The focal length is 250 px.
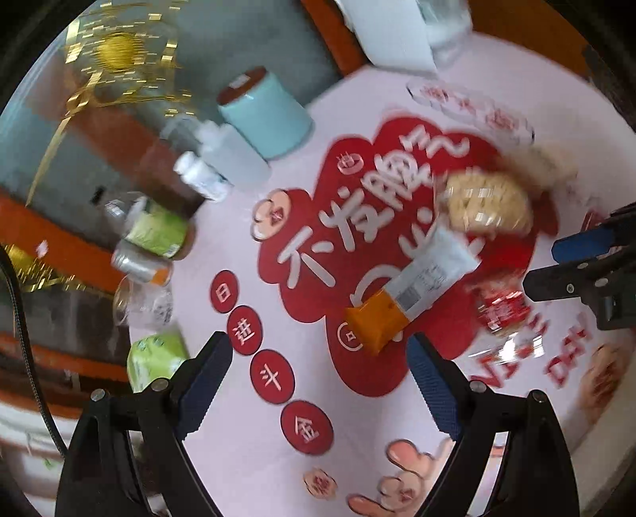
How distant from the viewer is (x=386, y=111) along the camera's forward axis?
29.8 cm

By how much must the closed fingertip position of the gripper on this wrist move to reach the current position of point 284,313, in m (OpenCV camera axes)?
(-0.034, 0.012, 0.127)

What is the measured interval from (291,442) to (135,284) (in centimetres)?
33.7

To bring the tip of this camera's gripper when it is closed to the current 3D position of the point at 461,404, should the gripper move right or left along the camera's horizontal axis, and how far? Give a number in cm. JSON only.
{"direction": "right", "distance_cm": 4.8}

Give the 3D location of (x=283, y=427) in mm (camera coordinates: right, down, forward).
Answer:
(-34, 163, 213)

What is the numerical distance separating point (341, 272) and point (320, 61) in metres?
0.43

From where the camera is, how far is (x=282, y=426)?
21.4cm

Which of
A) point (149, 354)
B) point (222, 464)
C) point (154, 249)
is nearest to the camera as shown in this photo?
point (222, 464)

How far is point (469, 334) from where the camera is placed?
0.571 ft

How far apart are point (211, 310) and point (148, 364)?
12.6 centimetres

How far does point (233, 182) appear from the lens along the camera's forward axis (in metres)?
0.33

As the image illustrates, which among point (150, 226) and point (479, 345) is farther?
point (150, 226)

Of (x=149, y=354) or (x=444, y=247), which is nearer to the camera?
(x=444, y=247)

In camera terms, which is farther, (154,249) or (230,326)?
(154,249)

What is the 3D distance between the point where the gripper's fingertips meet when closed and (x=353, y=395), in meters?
0.11

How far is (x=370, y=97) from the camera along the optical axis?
0.33 metres

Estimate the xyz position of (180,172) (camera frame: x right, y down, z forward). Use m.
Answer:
(-0.206, -0.148, 0.310)

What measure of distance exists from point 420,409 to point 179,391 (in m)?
0.19

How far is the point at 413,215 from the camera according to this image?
9.11 inches

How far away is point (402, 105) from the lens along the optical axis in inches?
11.38

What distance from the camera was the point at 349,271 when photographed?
242 millimetres

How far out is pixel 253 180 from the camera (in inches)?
13.37

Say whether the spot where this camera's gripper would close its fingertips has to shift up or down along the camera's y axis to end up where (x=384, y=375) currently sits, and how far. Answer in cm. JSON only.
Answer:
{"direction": "down", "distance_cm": 5.8}

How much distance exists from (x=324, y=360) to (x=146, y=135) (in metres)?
0.42

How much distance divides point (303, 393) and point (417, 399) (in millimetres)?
109

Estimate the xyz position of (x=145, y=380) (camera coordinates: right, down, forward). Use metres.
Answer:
(-0.235, 0.153, 0.251)

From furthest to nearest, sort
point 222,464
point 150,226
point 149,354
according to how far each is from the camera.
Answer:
point 150,226, point 149,354, point 222,464
